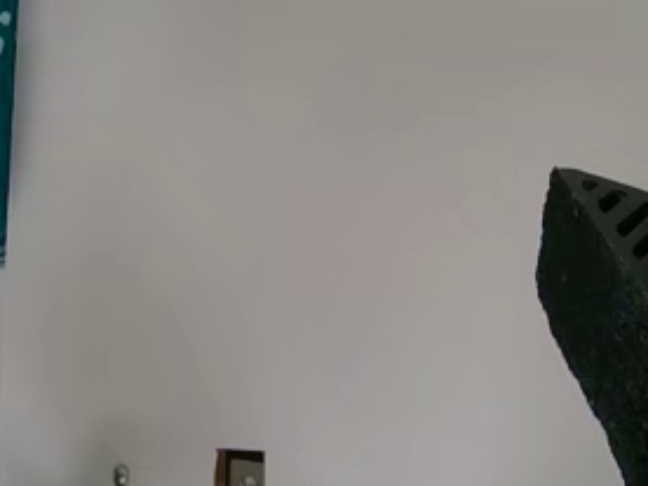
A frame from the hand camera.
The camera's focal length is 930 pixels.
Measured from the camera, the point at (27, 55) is 71 centimeters away.
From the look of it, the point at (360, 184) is 48 centimeters from the camera.
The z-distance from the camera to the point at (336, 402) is 48 centimeters.
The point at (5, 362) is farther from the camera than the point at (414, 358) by 24 centimeters.
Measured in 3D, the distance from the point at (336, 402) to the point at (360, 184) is 11 centimeters.
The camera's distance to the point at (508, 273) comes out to 42 centimeters.
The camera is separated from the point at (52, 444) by 63 centimeters.
